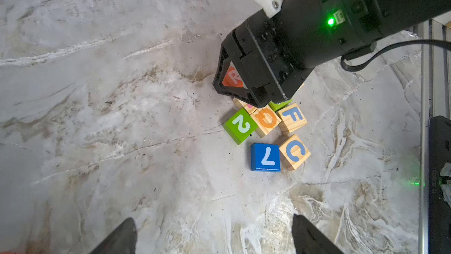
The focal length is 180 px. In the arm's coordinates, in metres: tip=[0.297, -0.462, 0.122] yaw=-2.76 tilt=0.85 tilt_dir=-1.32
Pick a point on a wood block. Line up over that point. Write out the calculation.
Wood block: at (290, 113)
Where the gripper would land: (201, 212)
Offset right in the picture ≈ 0.108 m
Offset up in the picture ≈ 0.106 m
Picture right, in the arm's axes = (cos(yaw), sin(yaw)) = (cos(-2.76), sin(-2.76)) = (-0.928, -0.372)
Picture up, in the arm's axes = (-sin(yaw), cos(yaw)) = (0.372, -0.928)
Move = offset right × picture right + offset up × picture up = 0.108 × (-0.928, -0.372) + 0.106 × (0.372, -0.928) = (-0.061, -0.139) m
Goal = tip + move = (0.297, -0.462) + (-0.061, -0.139) = (0.236, -0.601) m
Distance to move = √((-0.061)² + (-0.139)²) = 0.152 m
Lined up before moving (within 0.02 m)? 0.152 ≥ 0.02, so no
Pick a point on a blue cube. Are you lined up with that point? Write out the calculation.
Blue cube: at (265, 154)
Where the gripper would land: (201, 212)
Offset right in the picture ≈ 0.070 m
Offset up in the picture ≈ 0.057 m
Picture right, in the arm's axes = (cos(yaw), sin(yaw)) = (cos(-2.76), sin(-2.76)) = (-0.928, -0.372)
Picture up, in the arm's axes = (-sin(yaw), cos(yaw)) = (0.372, -0.928)
Move = offset right × picture right + offset up × picture up = 0.070 × (-0.928, -0.372) + 0.057 × (0.372, -0.928) = (-0.044, -0.079) m
Goal = tip + move = (0.297, -0.462) + (-0.044, -0.079) = (0.253, -0.541) m
Distance to move = √((-0.044)² + (-0.079)²) = 0.090 m
Lined up (within 0.02 m)? 0.090 ≥ 0.02, so no
